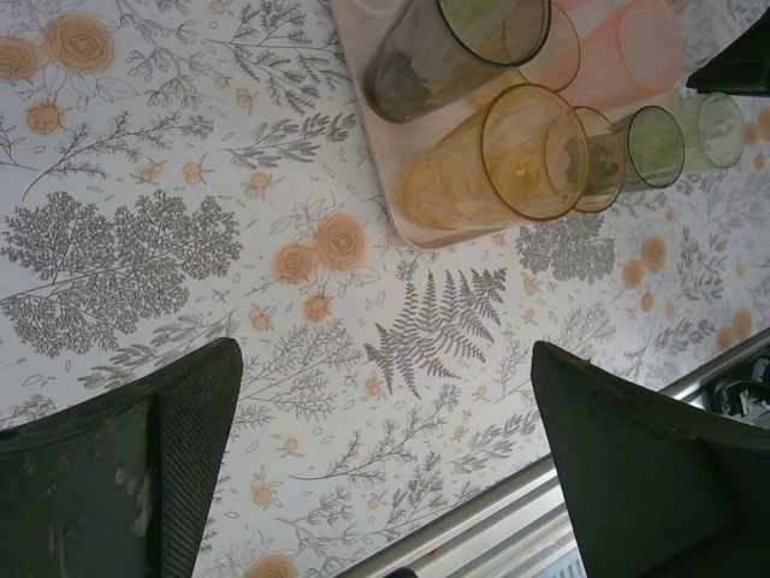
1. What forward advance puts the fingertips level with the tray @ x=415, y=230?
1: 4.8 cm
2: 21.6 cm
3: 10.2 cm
2
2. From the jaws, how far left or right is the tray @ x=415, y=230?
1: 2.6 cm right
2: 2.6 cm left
1
